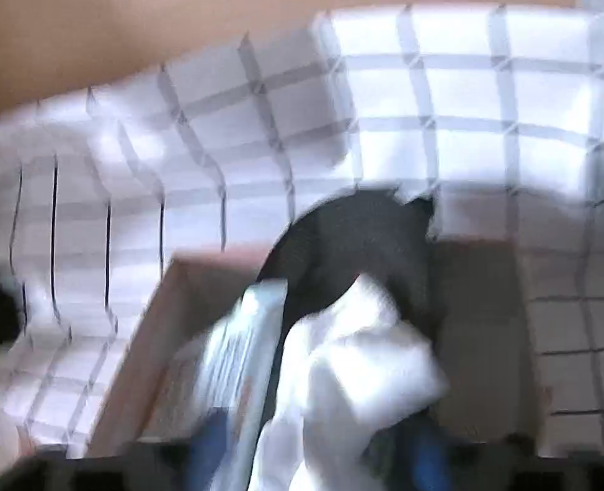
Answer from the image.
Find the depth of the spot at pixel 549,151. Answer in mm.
218
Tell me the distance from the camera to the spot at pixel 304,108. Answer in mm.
265
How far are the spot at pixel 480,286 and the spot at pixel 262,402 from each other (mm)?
110
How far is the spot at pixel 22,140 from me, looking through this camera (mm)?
300
